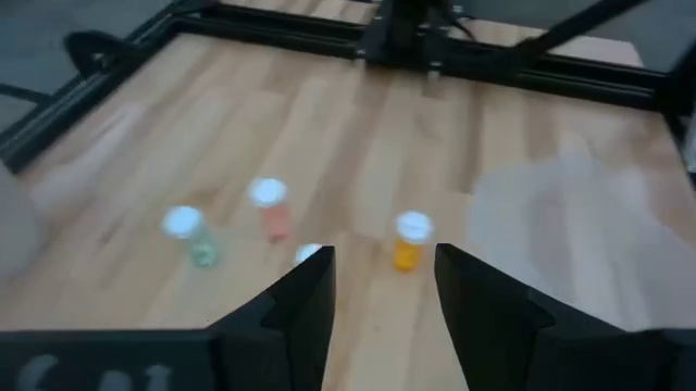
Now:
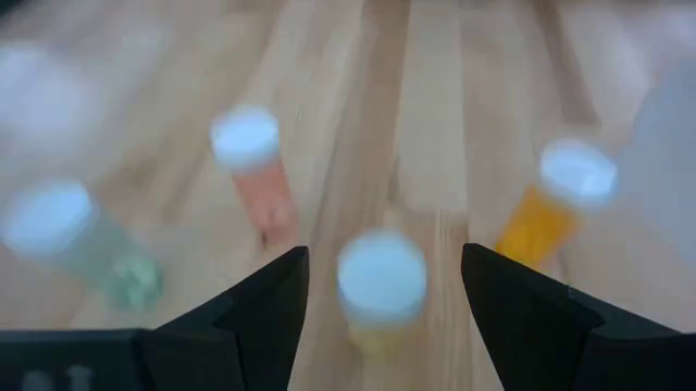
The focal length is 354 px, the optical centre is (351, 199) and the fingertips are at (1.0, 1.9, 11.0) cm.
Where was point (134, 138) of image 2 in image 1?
[205, 172]
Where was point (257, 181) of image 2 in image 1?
[271, 212]
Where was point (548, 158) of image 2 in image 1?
[399, 218]
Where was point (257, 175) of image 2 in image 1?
[271, 209]
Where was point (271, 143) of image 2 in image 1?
[279, 198]
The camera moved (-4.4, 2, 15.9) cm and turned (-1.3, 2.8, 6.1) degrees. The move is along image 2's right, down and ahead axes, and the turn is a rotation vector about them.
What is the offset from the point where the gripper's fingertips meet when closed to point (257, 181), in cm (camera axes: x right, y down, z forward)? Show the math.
Match in image 1: (271, 212)
Lens distortion: small
Without the rotation = (271, 212) rotated by (1.3, -2.8, -6.1) degrees = (254, 214)
Disparity in y = 214 - 181 = 33 px
Pixels from centre = 214 - 199 = 15 px
Depth = (focal length * move down - pixels from centre * move ahead) / disparity = (354 * 2 - 15 * 15.9) / 33 = (708 - 238.5) / 33 = 469.5 / 33 = 14.2 cm
Right of the camera = (x - centre x) * depth / focal length = (257 - 351) * 14.2 / 354 = -3.8 cm
Down from the camera = (y - centre y) * depth / focal length = (181 - 199) * 14.2 / 354 = -0.7 cm
From the fingertips = (right, down, depth) - fingertips = (-3.8, -0.7, 14.2) - (1.0, 1.9, 11.0) = (-4.8, -2.6, 3.2) cm
Between the fingers? no
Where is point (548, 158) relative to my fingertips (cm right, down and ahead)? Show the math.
Match in image 1: (399, 218)
Lens distortion: small
Without the rotation = (399, 218) rotated by (1.3, -2.8, -6.1) degrees = (383, 206)
Disparity in x = 383 - 548 = -165 px
Pixels from centre = 383 - 351 = 32 px
Depth = (focal length * move right - pixels from centre * move ahead) / disparity = (354 * (-4.4) - 32 * 15.9) / (-165) = (-1557.6 - 508.8) / (-165) = -2066.4 / (-165) = 12.5 cm
Right of the camera ≈ 7.1 cm
Down from the camera ≈ -1.5 cm
From the fingertips = (right, down, depth) - fingertips = (7.1, -1.5, 12.5) - (1.0, 1.9, 11.0) = (6.1, -3.4, 1.5) cm
Between the fingers? no
